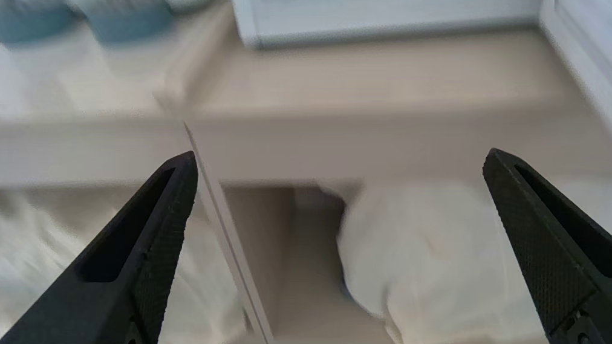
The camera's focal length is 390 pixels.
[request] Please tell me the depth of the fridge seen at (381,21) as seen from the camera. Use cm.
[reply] ~45.2 cm
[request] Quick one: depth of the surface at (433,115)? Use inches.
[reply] ~14.5 in
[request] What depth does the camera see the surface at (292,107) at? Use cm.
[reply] ~38.2 cm
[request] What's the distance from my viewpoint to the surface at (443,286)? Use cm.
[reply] ~65.6 cm
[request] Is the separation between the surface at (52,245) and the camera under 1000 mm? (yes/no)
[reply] yes
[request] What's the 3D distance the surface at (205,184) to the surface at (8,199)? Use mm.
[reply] ~574 mm
